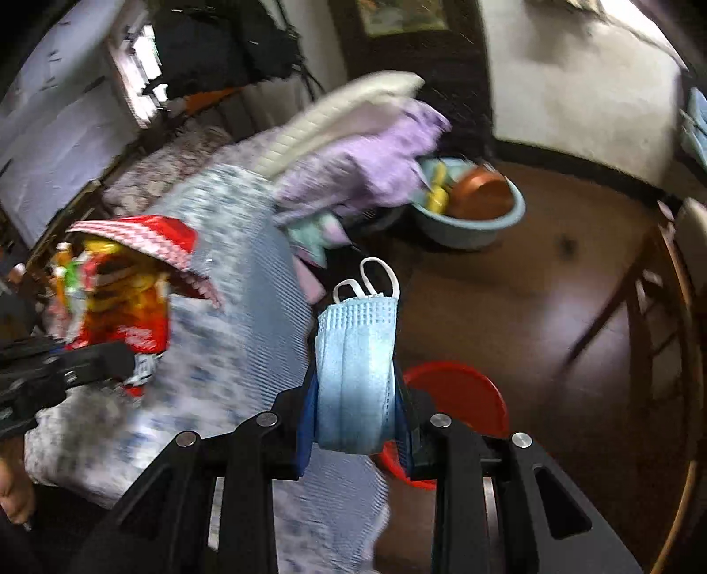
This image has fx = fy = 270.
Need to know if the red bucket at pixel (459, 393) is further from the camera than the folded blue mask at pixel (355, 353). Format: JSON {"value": true}
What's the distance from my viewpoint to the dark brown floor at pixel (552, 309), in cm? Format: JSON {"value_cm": 61.0}
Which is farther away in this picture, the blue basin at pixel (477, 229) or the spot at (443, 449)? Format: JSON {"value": "blue basin at pixel (477, 229)"}
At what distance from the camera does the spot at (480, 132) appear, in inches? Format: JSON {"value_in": 33.4}
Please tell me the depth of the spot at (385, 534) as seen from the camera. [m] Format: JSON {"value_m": 0.411}
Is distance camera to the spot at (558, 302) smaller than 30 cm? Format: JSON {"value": false}
